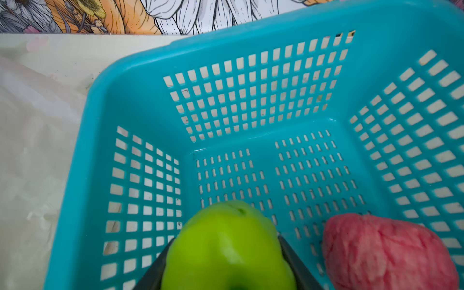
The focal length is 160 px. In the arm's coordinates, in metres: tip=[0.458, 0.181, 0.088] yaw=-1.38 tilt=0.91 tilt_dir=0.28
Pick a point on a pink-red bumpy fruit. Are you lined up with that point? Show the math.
Pink-red bumpy fruit: at (386, 253)
Going straight down, the gripper lands at: (238, 239)
Gap right in the image ≈ 0.095 m
Gap up in the image ≈ -0.004 m
Image right, in the arm's axes = (cos(yaw), sin(yaw)) = (cos(-1.38), sin(-1.38)) = (0.190, -0.982)
Image up, in the arm's axes = (-sin(yaw), cos(yaw)) = (0.982, 0.190)
Move = gap right × image right + gap up × image up = 0.095 × (0.190, -0.982) + (-0.004) × (0.982, 0.190) = (0.014, -0.094) m
Goal = tip + move = (0.458, 0.181) + (0.014, -0.094) = (0.472, 0.087) m
Length of the move = √(0.014² + (-0.094)²) = 0.095 m
Lined up (within 0.02 m)? 0.095 ≥ 0.02, so no
